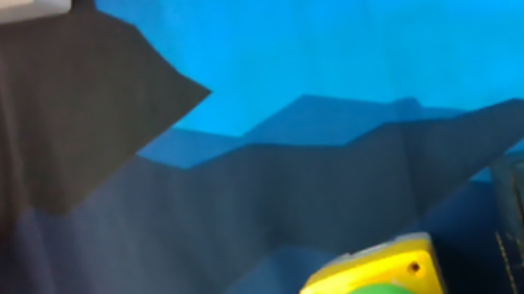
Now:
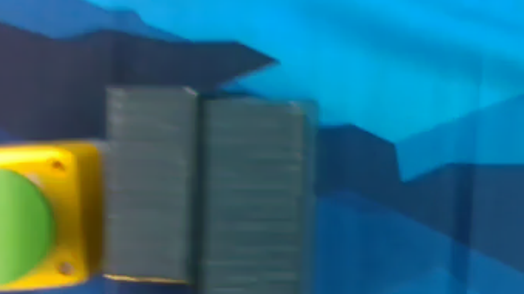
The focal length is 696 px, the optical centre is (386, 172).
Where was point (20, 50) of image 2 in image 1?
[311, 166]
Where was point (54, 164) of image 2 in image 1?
[411, 266]
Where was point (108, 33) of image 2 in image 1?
[391, 126]
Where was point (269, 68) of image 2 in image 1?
out of view
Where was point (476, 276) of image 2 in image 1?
out of view
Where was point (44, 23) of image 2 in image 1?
[327, 134]
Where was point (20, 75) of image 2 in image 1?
[316, 190]
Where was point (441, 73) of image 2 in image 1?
out of view
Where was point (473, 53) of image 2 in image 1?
out of view
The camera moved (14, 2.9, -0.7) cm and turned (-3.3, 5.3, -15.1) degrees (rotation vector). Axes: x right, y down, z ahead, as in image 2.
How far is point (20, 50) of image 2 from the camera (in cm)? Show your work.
In image 1: (311, 166)
Lens distortion: small
With the camera's turn undone = (311, 166) rotated by (3.3, -5.3, 15.1) degrees = (255, 98)
Parallax in x = 255 - 20 = 235 px
Pixels from centre = 255 - 386 = -131 px
Depth = (focal length * move right - pixels from centre * move ahead) / parallax = (696 * 14 - (-131) * (-0.7)) / 235 = (9744 - 91.7) / 235 = 9652.3 / 235 = 41.1 cm
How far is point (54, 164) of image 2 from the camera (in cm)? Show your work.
In image 1: (411, 266)
Lens distortion: small
With the camera's turn undone = (411, 266) rotated by (3.3, -5.3, 15.1) degrees = (327, 221)
Parallax in x = 327 - 54 = 273 px
Pixels from centre = 327 - 386 = -59 px
Depth = (focal length * move right - pixels from centre * move ahead) / parallax = (696 * 14 - (-59) * (-0.7)) / 273 = (9744 - 41.3) / 273 = 9702.7 / 273 = 35.5 cm
